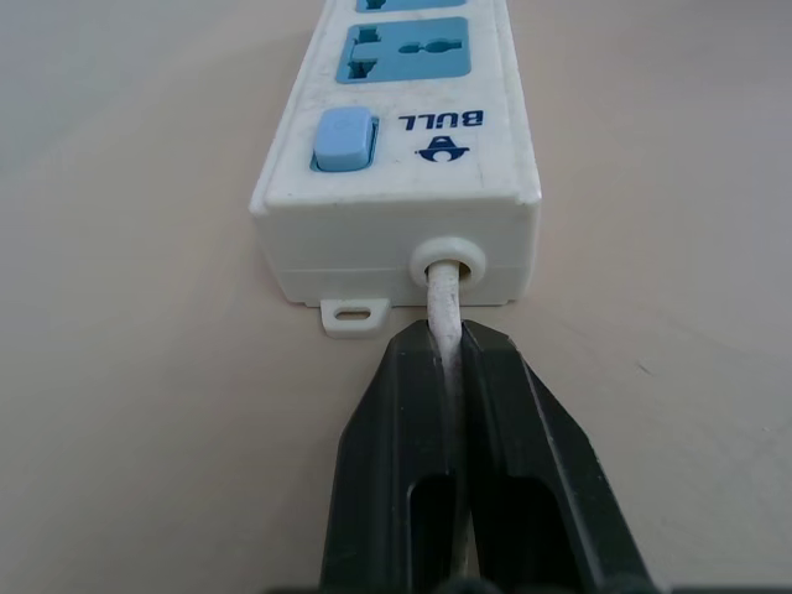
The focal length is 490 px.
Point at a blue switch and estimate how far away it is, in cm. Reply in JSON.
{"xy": [344, 135], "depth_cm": 10.1}
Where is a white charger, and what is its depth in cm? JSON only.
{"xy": [400, 167], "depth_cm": 9.8}
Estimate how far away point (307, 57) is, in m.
0.135
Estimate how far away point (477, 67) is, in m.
0.120
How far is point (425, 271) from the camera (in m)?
0.104
